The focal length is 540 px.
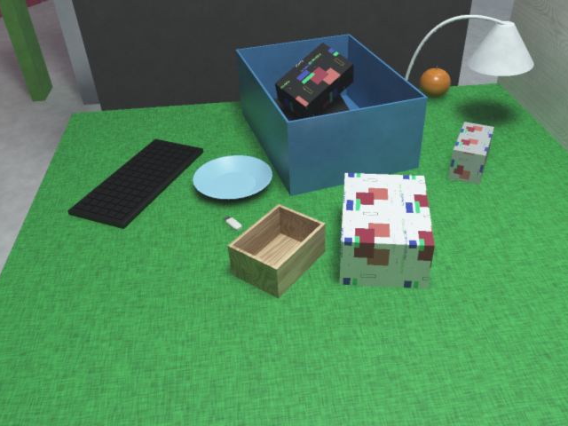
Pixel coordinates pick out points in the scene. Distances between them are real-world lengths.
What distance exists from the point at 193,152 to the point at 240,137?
0.135 m

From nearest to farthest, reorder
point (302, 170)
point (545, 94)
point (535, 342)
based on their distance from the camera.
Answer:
1. point (535, 342)
2. point (302, 170)
3. point (545, 94)

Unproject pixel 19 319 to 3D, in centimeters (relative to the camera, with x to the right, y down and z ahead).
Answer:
(-41.7, 16.8, 88.3)

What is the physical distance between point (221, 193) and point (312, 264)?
284 millimetres

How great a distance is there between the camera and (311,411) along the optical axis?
0.724 m

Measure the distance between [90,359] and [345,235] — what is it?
42.5 centimetres

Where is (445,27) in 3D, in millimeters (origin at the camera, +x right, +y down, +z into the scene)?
(526, -605, 1736)

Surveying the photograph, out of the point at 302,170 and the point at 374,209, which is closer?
the point at 374,209

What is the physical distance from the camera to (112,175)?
1182 millimetres

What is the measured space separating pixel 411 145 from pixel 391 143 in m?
0.051

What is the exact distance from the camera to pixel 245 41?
1.703m

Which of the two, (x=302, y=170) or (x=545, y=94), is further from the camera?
(x=545, y=94)

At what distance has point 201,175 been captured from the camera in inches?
45.69

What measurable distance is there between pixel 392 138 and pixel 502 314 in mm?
437

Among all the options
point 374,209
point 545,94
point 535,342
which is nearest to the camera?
point 535,342

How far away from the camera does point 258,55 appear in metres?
1.342

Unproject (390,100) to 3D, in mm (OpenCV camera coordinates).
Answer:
(247, -259, 1233)

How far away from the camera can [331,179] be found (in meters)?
1.127

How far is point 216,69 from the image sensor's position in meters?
1.749

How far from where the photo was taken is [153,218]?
1.077 m

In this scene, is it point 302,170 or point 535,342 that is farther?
point 302,170

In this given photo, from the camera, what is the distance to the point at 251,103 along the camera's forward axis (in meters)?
1.282

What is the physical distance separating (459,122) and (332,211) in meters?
0.499
